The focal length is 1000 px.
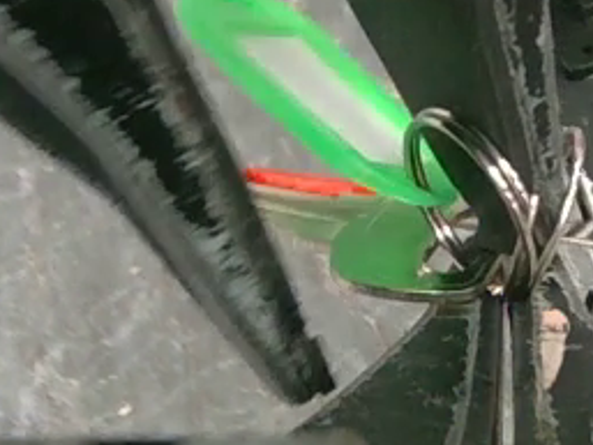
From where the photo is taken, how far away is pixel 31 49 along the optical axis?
7.8 cm

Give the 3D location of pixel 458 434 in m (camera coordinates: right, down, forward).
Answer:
(0.013, 0.017, 0.082)

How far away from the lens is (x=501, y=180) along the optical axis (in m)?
0.100

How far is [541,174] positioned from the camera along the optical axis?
0.330 ft

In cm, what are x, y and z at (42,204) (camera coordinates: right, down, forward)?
(-12.9, -1.1, 56.7)

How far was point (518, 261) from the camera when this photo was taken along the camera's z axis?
109 mm

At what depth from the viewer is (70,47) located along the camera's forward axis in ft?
0.257

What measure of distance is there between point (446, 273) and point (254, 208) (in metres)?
0.032

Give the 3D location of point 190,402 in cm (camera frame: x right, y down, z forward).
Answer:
(-4.4, 7.9, 47.5)

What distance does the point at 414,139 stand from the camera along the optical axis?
11.3 centimetres

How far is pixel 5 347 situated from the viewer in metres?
0.527

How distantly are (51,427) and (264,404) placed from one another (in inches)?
3.94

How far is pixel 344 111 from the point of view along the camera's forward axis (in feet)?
0.404

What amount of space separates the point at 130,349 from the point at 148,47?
17.00 inches

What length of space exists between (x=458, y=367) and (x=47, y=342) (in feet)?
1.460

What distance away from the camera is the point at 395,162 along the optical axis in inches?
4.65
